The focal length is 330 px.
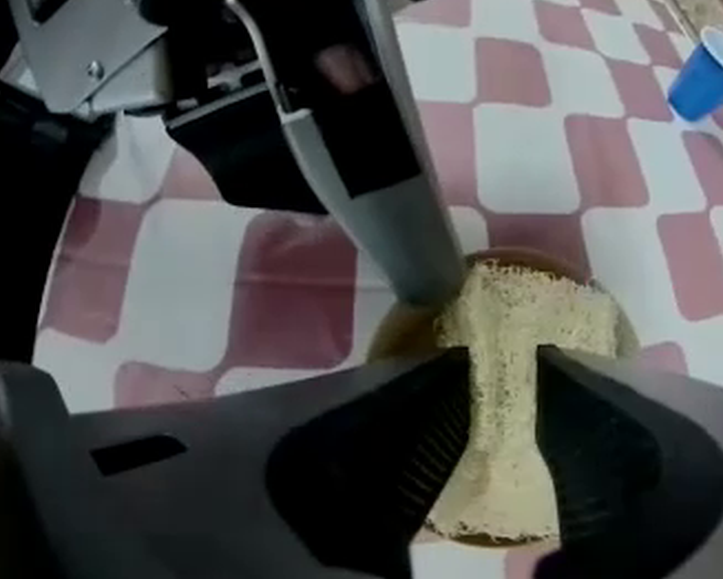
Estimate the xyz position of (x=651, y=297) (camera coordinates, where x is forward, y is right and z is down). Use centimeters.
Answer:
(16.7, 18.1, 1.8)

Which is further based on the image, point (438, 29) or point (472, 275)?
point (438, 29)

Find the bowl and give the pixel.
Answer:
(626, 345)

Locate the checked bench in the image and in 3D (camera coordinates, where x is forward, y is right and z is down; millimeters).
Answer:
(516, 144), at (200, 104, -99)

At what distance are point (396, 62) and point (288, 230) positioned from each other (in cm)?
14.5

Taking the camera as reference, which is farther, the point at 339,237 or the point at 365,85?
the point at 339,237

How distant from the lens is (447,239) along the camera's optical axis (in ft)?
0.327

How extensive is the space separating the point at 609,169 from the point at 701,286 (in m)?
0.116

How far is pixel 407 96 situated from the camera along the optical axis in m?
0.073

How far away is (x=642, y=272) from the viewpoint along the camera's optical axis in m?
0.171

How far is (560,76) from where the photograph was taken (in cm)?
21.1

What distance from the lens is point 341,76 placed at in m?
0.074

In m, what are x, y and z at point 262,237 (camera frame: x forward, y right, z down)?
(0.204, -0.058, -0.028)

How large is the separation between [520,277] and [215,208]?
18.0 centimetres

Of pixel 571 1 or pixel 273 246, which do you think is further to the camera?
pixel 571 1

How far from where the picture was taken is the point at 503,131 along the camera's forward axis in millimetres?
203

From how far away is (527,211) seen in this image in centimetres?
18.9

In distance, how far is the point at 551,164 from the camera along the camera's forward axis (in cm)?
19.4

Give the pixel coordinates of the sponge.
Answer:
(507,303)

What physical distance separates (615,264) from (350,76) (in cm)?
19.8
